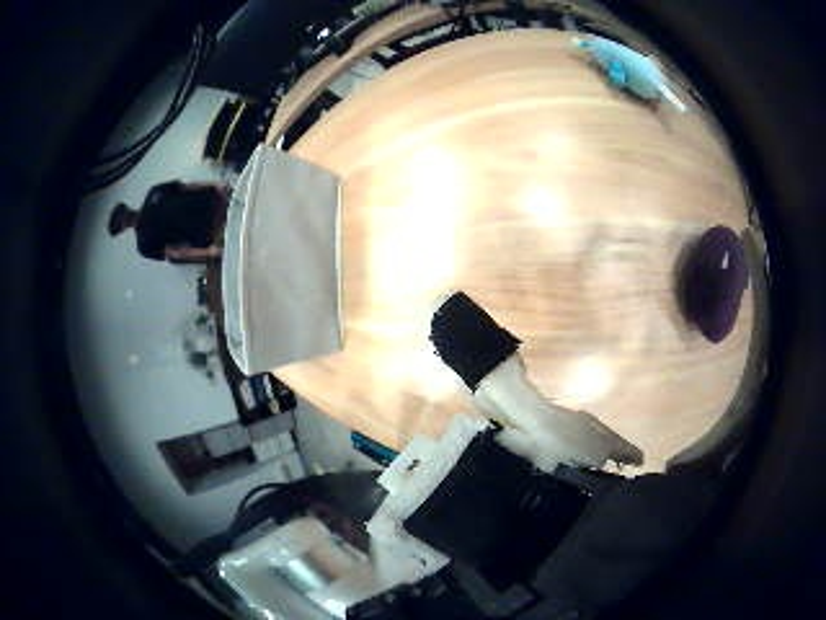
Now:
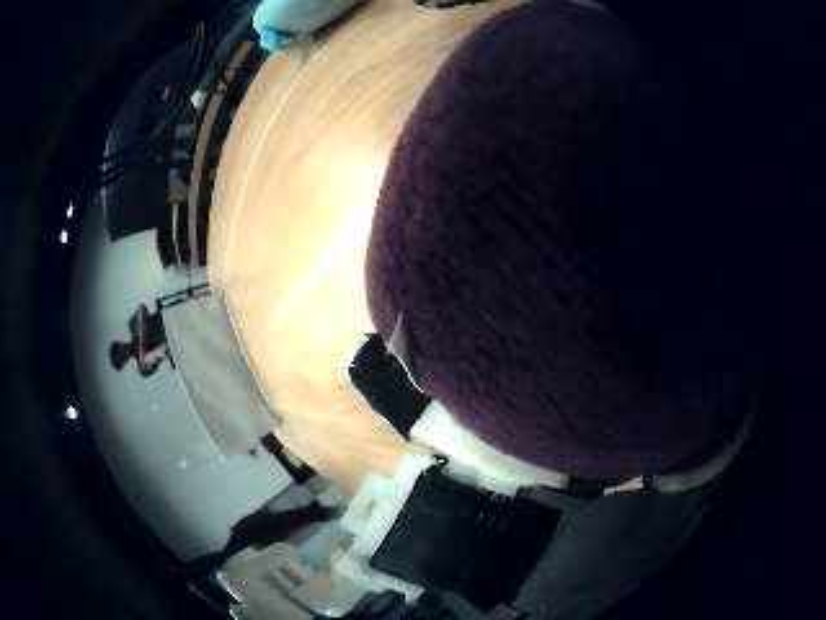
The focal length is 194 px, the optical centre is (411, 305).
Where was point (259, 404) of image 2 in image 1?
[329, 314]
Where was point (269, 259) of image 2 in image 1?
[568, 180]
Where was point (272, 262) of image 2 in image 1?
[572, 183]
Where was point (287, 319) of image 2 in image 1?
[569, 228]
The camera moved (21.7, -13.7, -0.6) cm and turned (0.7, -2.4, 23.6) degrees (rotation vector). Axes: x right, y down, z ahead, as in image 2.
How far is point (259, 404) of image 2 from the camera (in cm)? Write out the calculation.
Same point in image 1: (329, 314)
Lens distortion: too large to triangulate
Estimated depth ≈ 31.1 cm
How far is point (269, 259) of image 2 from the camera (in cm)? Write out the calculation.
Same point in image 1: (568, 180)
Lens distortion: too large to triangulate
Estimated depth ≈ 13.8 cm
